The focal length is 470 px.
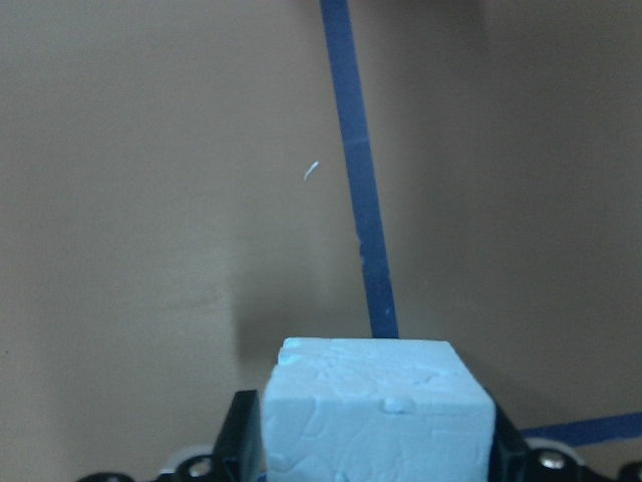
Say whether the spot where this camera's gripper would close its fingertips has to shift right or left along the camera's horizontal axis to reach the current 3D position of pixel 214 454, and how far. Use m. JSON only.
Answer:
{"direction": "left", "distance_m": 0.039}

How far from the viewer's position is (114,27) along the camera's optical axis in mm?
172

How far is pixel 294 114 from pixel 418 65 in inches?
1.92

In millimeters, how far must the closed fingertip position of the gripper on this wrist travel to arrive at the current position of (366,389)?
40

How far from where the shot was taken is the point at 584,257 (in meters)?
0.173

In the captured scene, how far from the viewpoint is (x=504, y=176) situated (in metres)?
0.172

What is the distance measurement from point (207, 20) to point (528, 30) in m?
0.117

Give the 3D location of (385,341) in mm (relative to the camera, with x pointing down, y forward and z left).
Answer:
(36, 169, -23)

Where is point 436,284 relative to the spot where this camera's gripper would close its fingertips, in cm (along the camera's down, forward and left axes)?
(-4.2, 1.5, -3.0)

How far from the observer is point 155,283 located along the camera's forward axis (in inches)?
7.02

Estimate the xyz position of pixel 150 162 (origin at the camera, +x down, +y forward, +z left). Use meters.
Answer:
(-0.030, 0.175, 0.065)

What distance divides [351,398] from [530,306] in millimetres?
91

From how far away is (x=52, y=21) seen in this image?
17.2 cm

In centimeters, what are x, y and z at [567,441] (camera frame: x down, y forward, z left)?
(7.6, 17.8, -9.4)

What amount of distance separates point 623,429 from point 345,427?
0.126 meters

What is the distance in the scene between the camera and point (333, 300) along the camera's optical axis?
0.580ft

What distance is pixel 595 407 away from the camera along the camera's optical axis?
17.7cm

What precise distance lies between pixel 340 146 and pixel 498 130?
58 mm

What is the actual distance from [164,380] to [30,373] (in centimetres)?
5.3

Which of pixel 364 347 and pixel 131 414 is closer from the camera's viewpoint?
pixel 364 347

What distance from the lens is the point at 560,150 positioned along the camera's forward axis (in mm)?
171

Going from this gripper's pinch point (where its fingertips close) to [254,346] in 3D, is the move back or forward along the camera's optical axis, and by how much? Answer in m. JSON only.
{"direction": "forward", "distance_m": 0.019}

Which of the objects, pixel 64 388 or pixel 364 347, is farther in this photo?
pixel 64 388

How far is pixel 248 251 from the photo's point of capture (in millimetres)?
177
